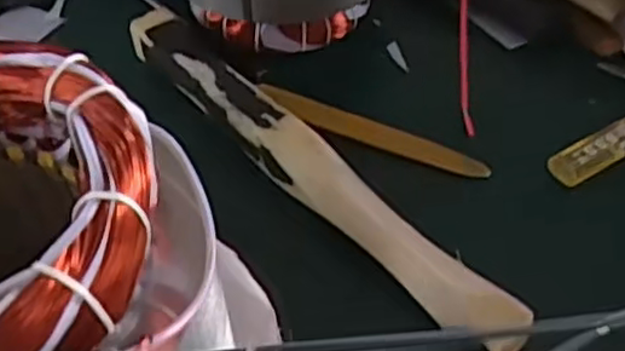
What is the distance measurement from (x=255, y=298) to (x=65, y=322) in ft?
0.666

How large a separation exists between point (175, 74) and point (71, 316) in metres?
0.325

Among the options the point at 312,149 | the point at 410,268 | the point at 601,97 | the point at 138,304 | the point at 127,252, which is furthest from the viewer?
the point at 601,97

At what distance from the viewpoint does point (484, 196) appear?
55.5 centimetres

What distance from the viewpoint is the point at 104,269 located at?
20.8cm

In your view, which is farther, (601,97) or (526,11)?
(526,11)

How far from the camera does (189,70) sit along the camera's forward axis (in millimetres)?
496

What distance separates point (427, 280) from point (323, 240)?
68 mm

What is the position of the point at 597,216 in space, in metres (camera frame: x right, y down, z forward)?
(0.246, 0.035, 0.662)

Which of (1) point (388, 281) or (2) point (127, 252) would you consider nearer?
(2) point (127, 252)

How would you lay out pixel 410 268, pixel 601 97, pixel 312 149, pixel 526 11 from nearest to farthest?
pixel 410 268 < pixel 312 149 < pixel 601 97 < pixel 526 11

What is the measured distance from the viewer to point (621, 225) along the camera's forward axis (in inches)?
25.58

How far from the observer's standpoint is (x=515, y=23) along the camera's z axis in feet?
1.838

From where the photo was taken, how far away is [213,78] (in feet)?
1.600

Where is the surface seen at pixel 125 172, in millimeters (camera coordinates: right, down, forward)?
(-53, -1, 219)

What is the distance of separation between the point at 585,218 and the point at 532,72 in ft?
0.627

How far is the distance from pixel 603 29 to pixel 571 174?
0.444 feet

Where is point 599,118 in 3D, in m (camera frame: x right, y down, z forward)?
(0.187, -0.038, 0.501)

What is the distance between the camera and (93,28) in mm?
573

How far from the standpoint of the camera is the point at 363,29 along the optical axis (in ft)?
1.852

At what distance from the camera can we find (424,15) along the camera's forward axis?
57.8cm

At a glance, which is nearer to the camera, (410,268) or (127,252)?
(127,252)

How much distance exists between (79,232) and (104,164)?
23mm
